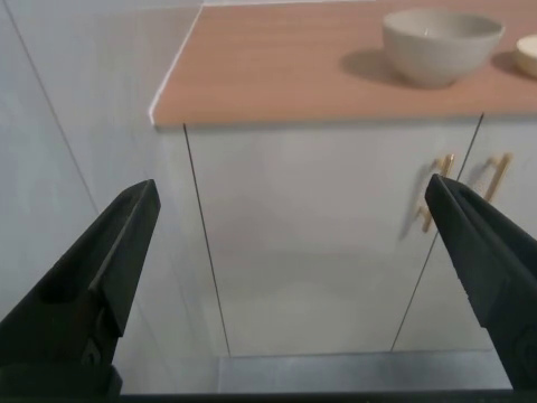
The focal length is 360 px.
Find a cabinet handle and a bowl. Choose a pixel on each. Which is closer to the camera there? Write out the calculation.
Cabinet handle: pixel (443, 163), depth ~ 52.1 cm
Bowl: pixel (439, 40), depth ~ 41.5 cm
Compare the depths: 41.5 < 52.1
Answer: bowl
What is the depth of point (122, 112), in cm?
34.9
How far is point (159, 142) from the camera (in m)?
0.460
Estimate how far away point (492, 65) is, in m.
0.559
